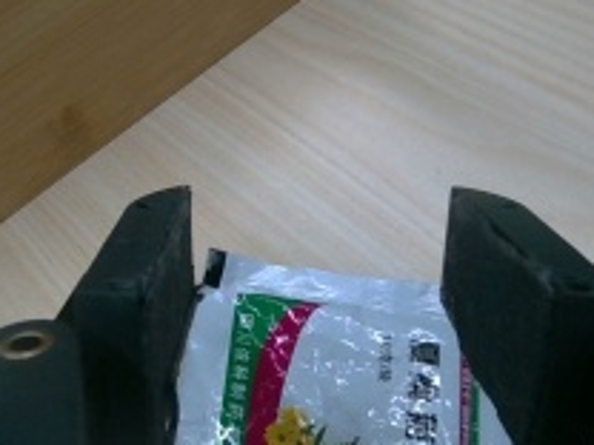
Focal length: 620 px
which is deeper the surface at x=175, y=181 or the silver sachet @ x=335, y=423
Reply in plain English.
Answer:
I'd go with the surface at x=175, y=181.
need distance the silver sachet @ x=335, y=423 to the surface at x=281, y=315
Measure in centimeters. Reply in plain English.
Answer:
My estimate is 3.1 cm.
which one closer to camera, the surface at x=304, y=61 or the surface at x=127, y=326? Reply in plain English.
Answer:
The surface at x=127, y=326 is nearer.
